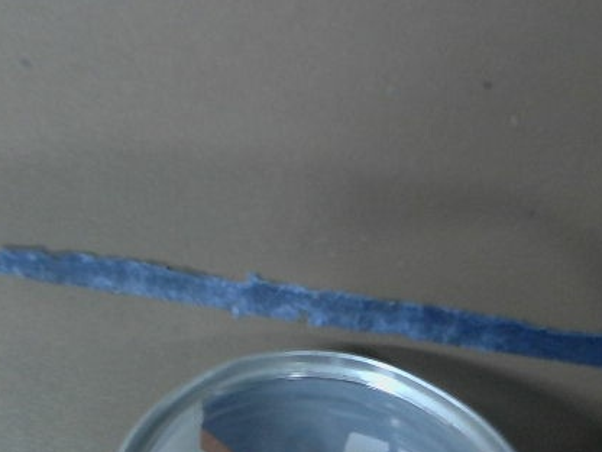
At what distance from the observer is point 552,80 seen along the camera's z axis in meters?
0.145

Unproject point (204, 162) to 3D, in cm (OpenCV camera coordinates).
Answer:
(-2.3, -1.5, 15.9)

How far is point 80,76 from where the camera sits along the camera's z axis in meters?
0.156

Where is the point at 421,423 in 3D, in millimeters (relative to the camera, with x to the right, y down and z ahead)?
(27, 44, 153)

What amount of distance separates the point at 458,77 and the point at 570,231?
0.043 meters

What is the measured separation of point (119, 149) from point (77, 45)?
0.026 metres

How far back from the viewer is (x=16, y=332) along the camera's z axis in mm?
182

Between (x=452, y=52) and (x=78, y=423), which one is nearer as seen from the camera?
(x=452, y=52)

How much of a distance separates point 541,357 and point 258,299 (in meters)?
0.070

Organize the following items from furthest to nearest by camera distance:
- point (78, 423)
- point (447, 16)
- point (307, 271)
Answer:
1. point (78, 423)
2. point (307, 271)
3. point (447, 16)

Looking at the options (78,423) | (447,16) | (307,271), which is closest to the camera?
(447,16)

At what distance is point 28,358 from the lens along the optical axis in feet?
0.605

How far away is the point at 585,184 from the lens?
151 mm

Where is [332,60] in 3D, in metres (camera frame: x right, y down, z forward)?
(0.007, -0.037, 0.148)

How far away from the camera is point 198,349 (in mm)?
177

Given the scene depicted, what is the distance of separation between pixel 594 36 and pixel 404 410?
0.292ft

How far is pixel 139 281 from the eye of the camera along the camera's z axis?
0.565 feet

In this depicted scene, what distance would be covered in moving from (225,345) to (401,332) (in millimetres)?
45

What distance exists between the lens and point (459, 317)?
16.6 centimetres

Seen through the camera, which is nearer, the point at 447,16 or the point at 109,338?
the point at 447,16

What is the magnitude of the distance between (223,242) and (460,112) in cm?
6.4

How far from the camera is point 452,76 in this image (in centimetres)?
14.6
